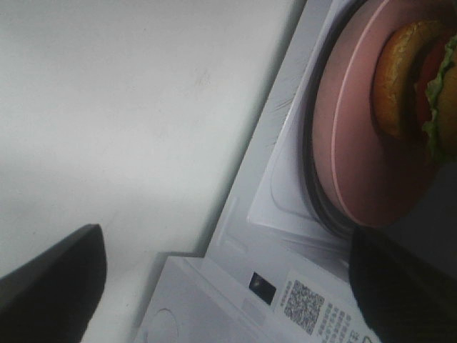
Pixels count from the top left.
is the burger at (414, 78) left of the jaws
No.
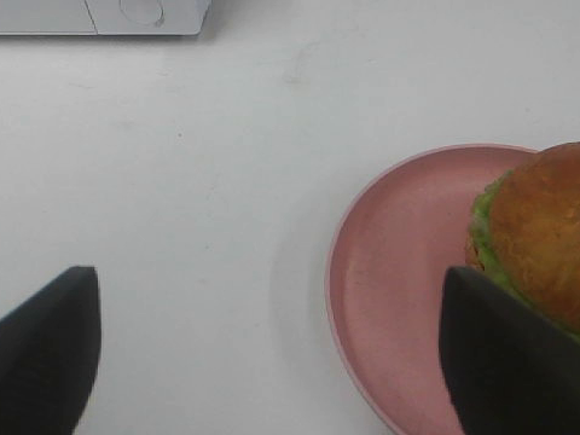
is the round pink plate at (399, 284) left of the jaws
No.
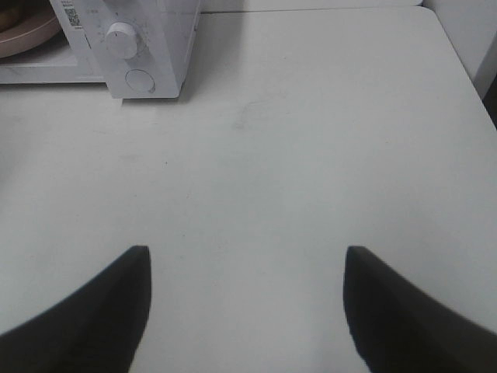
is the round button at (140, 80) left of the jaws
Yes.
